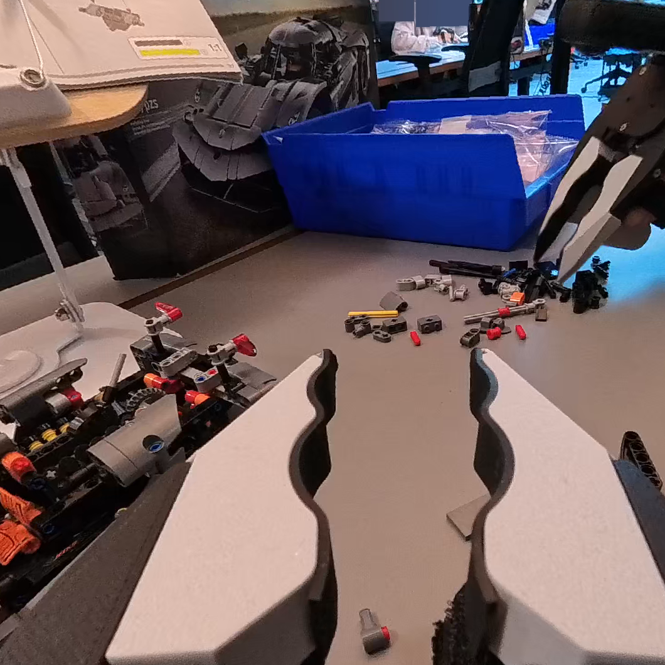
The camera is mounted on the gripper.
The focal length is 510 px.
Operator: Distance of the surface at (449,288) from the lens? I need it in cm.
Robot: 42.1 centimetres.
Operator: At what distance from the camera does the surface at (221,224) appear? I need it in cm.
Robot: 57.5 centimetres.
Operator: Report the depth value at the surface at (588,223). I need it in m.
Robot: 0.375 metres.
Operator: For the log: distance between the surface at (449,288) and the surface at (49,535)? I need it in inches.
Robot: 12.5 inches.
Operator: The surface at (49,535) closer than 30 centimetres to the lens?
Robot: Yep.
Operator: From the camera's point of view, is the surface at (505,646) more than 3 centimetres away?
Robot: Yep.
